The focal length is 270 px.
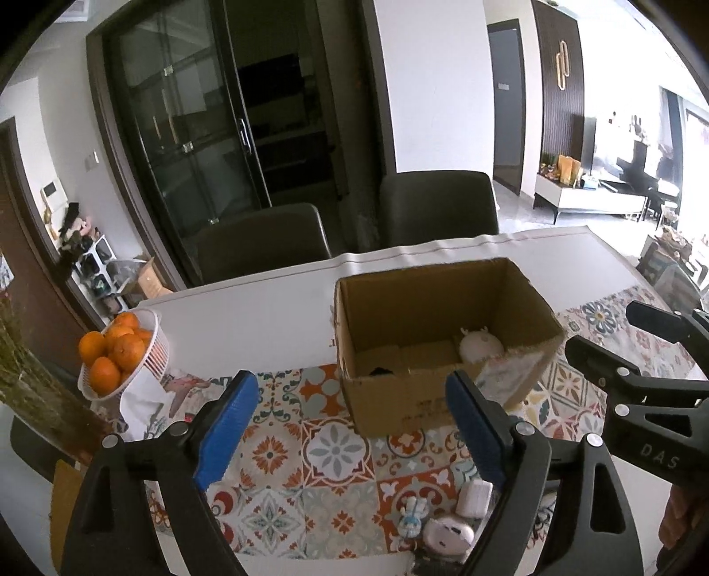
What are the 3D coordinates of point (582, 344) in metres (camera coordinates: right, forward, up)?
(0.127, 0.108, -0.024)

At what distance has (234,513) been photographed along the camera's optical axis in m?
0.255

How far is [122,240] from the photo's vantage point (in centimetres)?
128.6

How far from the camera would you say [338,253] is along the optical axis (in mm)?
1978

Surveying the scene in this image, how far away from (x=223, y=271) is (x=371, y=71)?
1157mm

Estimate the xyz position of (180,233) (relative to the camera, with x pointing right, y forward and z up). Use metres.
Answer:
(-1.114, 1.483, 0.443)

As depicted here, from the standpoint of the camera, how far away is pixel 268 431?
0.350 m

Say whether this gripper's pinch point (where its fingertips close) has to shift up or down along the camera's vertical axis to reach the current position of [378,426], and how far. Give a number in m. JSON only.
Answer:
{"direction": "down", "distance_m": 0.113}

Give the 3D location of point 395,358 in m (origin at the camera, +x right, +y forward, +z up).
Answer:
(0.067, 0.401, -0.086)

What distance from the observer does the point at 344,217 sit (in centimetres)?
170.4

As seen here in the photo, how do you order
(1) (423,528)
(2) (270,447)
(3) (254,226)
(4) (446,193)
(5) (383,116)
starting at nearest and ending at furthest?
(1) (423,528) → (2) (270,447) → (3) (254,226) → (4) (446,193) → (5) (383,116)

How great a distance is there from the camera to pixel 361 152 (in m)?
1.408

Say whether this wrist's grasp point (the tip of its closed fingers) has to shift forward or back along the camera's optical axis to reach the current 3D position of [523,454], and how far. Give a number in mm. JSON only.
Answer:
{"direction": "back", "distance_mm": 74}

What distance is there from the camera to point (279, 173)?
291.1 centimetres

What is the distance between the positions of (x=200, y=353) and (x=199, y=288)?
0.243 metres

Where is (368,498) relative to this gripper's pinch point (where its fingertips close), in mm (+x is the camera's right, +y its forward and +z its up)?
(21, 136, -203)

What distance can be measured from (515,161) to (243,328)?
3.571 meters

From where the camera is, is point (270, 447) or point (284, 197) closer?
point (270, 447)

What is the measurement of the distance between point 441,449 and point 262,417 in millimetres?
257

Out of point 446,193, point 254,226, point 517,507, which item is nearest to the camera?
point 517,507

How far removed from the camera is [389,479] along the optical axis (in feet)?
0.925

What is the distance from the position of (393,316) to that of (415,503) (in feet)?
0.814

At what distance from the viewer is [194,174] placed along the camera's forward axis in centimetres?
125.6

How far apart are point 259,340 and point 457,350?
1.132ft

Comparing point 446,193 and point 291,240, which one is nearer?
point 291,240

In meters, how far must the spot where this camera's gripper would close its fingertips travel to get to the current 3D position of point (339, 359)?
0.117

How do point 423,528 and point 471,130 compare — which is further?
point 471,130
